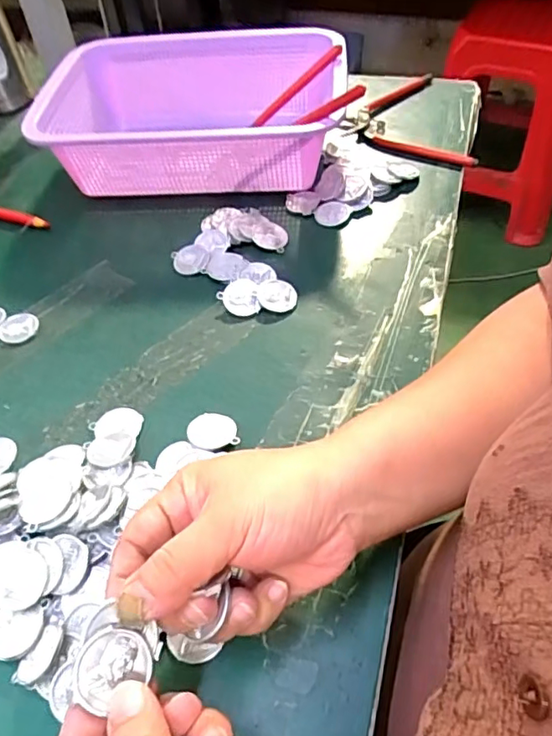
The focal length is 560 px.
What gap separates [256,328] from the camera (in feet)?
1.33

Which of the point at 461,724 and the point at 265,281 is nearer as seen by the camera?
the point at 461,724

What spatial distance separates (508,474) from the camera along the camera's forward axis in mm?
215

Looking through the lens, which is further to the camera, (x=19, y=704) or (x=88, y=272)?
(x=88, y=272)

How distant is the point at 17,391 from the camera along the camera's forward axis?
0.38 m

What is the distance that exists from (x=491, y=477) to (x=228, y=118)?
19.99 inches

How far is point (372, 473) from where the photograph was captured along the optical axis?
0.25 meters

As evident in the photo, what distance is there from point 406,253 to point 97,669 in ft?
1.18

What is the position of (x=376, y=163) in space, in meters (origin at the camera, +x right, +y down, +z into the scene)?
(0.090, -0.182, 0.510)

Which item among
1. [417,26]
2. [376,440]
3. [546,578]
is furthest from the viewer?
[417,26]

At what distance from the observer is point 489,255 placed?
5.083ft

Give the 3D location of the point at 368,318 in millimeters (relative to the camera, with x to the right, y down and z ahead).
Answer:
(66, -35, 404)

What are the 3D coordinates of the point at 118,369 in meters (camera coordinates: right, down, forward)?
(-0.109, 0.001, 0.390)

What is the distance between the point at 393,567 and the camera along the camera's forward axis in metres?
0.29

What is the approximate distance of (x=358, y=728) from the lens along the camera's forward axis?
9.51 inches

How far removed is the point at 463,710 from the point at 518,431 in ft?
0.35

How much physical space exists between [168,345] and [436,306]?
0.20 metres

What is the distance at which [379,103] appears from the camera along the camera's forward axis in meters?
0.60

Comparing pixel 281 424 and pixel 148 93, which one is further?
pixel 148 93

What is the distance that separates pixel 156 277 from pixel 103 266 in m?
0.05

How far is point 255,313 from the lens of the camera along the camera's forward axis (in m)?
0.41

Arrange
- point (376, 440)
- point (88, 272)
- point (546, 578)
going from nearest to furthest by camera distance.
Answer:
point (546, 578) < point (376, 440) < point (88, 272)

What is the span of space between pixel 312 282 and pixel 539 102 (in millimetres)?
1273
